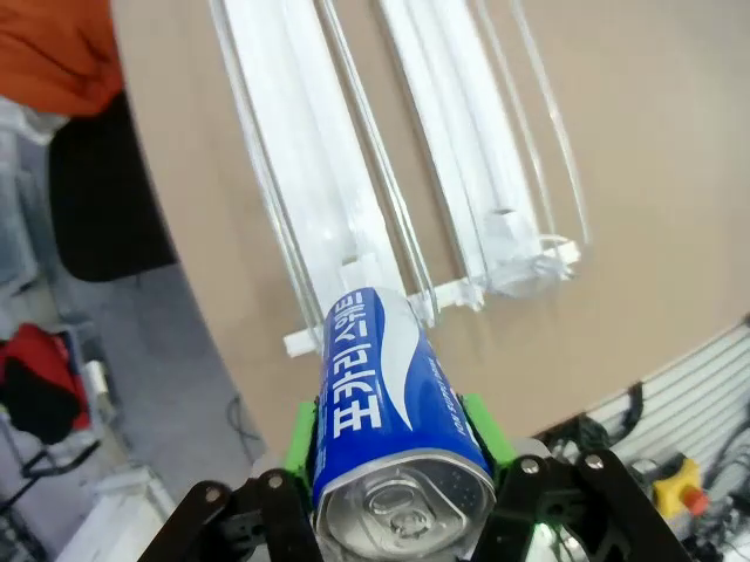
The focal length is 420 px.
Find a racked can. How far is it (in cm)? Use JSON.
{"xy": [402, 482], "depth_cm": 10.2}
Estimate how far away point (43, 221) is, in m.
1.11
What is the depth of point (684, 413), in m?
0.55
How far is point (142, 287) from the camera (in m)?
1.20
